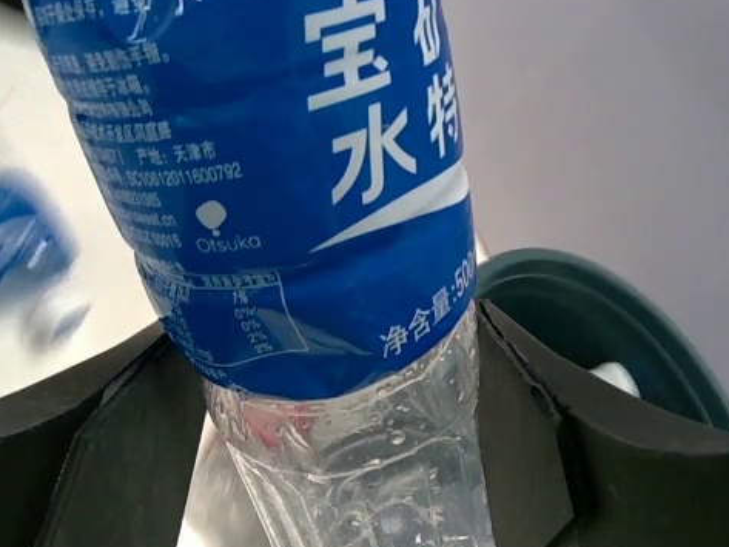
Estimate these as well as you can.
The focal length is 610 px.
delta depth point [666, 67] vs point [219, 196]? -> Depth difference is 0.458 m.
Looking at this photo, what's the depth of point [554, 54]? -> About 0.639 m.
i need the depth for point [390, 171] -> Its depth is about 0.089 m.
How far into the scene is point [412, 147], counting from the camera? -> The depth is 0.090 m.
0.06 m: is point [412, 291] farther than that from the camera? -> yep
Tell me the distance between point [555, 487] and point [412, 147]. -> Approximately 0.052 m.
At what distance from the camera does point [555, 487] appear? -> Around 0.083 m.
